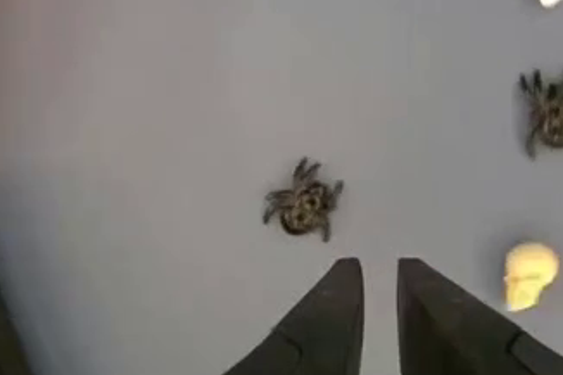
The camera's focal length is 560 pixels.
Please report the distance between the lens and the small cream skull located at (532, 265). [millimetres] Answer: Depth: 191mm.
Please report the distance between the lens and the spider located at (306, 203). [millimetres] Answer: Depth: 205mm.
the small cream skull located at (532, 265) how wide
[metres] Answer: Approximately 0.017m.
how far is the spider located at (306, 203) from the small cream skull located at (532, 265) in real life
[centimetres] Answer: 8.2cm or so.
